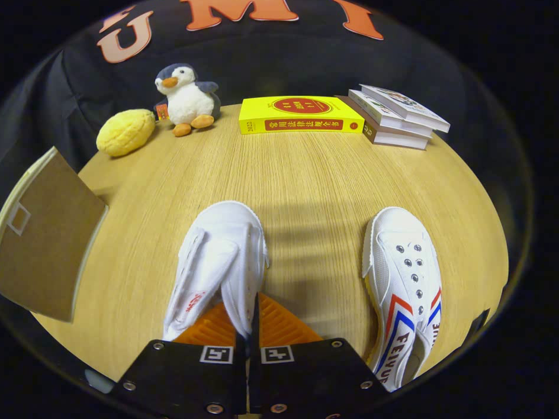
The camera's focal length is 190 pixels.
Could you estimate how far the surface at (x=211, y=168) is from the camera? About 0.301 m.
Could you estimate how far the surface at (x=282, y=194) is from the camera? About 0.257 m.
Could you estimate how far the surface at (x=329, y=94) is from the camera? About 0.506 m.
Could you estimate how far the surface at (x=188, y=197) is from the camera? About 0.260 m.
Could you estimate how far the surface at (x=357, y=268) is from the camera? About 0.186 m.
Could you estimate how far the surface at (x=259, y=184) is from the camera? About 0.271 m.
